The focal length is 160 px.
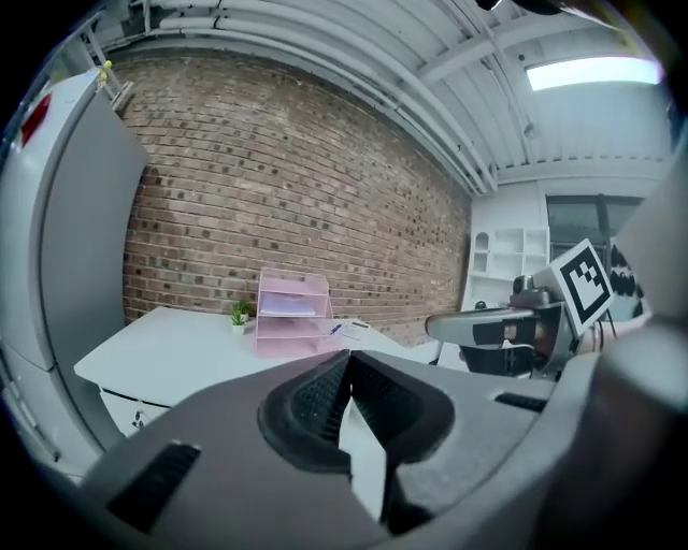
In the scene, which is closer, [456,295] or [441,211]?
[441,211]

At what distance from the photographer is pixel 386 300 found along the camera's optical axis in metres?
1.300

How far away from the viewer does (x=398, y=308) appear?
138.7 cm

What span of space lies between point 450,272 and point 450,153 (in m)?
1.440

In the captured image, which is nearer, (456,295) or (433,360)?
(433,360)

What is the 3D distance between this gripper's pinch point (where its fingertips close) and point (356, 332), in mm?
760

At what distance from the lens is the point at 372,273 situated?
3.911 ft

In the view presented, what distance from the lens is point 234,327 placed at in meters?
0.558

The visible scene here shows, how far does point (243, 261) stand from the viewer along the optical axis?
0.759 metres

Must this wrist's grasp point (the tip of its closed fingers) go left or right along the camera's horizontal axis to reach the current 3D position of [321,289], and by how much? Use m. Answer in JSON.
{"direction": "left", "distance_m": 0.098}

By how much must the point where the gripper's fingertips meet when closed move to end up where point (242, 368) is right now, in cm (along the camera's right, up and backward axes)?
(-32.4, -24.3, -29.3)

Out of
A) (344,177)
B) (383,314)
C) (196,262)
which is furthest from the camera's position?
(383,314)

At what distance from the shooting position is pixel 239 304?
0.726 metres

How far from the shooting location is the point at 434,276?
5.427 ft

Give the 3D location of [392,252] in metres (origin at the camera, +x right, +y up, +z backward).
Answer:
(0.380, 0.156, -1.280)

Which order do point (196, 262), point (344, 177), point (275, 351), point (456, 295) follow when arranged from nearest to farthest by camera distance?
point (275, 351) < point (196, 262) < point (344, 177) < point (456, 295)

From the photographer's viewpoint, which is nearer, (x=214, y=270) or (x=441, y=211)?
(x=214, y=270)

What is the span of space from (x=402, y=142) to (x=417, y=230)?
34.07 inches

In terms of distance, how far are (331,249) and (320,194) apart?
13.64 inches

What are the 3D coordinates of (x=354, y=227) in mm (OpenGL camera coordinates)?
(55, 306, -1073)

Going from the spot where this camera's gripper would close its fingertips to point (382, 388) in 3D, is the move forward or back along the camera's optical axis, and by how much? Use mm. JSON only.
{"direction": "back", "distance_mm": 36}

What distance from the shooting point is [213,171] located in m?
0.612

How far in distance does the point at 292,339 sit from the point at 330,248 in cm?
58.4

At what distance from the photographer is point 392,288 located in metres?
1.323

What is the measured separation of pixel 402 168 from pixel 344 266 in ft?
3.459

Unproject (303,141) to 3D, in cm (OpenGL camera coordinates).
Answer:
(-26.1, 80.9, -82.1)

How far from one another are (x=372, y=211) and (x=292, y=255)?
2.150 ft
